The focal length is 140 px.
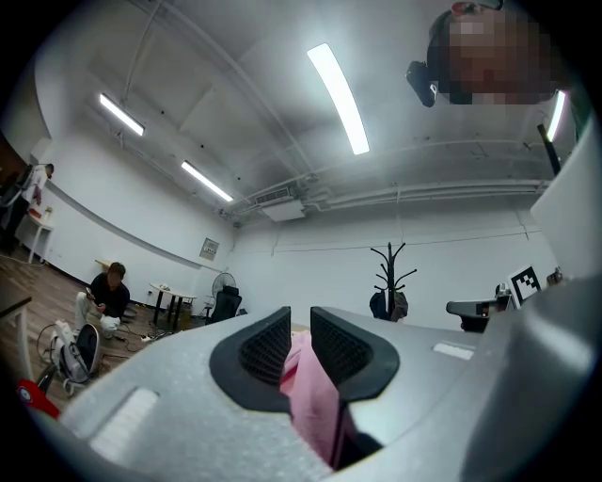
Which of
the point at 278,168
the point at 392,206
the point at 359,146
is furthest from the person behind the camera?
the point at 278,168

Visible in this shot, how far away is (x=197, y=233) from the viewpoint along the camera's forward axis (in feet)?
11.701

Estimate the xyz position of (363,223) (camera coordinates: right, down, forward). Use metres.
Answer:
(1.210, -0.281, 2.616)

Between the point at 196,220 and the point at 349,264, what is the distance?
13.695 ft

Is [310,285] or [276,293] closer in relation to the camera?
[310,285]

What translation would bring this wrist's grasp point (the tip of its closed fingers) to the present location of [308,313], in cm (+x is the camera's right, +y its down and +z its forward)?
(11.4, 131.5, 225.9)

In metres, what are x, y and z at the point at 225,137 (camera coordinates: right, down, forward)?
(-1.479, -1.953, 2.229)

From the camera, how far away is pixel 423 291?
161.8 cm

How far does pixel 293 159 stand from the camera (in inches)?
101.73

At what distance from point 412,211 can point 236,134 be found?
3.559 metres

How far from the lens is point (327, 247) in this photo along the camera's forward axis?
2.793 m

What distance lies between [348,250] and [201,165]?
376.8 centimetres

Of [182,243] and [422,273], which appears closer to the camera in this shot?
[422,273]

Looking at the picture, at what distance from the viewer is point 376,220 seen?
2.494 meters

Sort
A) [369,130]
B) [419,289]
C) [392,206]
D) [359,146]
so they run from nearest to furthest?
1. [359,146]
2. [419,289]
3. [369,130]
4. [392,206]

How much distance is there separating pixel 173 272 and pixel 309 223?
380.0 centimetres

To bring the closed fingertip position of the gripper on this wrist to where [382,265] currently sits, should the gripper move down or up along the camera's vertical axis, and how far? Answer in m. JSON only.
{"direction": "down", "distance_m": 0.152}

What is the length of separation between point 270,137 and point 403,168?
8.315 ft

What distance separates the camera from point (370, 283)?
2087 millimetres

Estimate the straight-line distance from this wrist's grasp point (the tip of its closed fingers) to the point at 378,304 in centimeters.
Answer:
114.0

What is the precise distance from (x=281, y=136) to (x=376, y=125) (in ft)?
5.426

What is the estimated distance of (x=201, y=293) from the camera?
139.12 inches

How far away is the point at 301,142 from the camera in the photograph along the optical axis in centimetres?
229.2

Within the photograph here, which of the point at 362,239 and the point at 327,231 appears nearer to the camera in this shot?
the point at 362,239

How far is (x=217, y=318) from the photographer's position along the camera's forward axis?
2.275m

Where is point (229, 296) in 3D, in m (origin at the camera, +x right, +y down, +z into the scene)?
(-1.492, 1.217, 2.666)

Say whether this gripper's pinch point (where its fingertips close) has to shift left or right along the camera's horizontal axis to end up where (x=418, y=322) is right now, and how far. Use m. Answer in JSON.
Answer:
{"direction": "right", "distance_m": 1.626}
